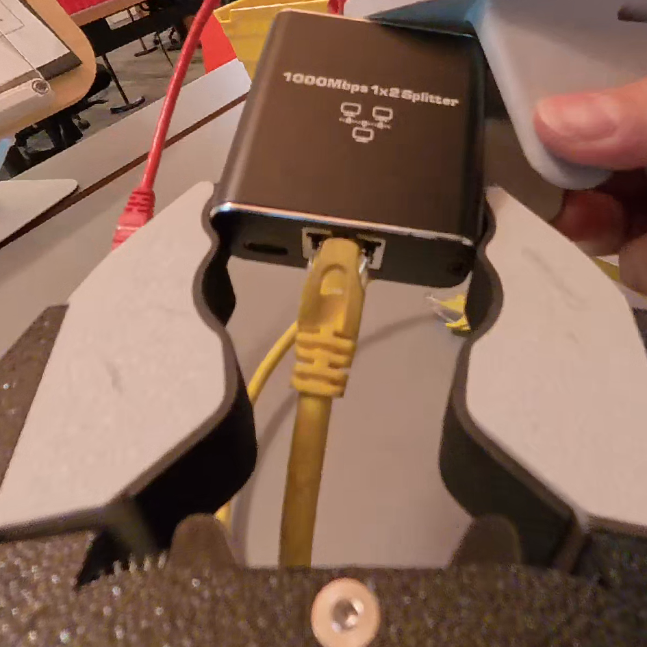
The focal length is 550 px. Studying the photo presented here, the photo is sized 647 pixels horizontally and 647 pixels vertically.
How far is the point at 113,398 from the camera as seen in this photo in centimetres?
7.8

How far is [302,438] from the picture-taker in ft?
0.34

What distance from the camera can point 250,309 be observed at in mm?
302

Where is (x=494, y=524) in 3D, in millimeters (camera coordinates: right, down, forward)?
(19, 21, 63)

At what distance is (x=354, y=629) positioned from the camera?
2.26 inches

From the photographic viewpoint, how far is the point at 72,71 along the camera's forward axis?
0.46 metres

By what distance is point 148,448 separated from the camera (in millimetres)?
72

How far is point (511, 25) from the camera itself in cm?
11.3

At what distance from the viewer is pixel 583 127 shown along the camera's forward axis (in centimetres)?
10.7

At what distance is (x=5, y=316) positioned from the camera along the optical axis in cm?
37.7
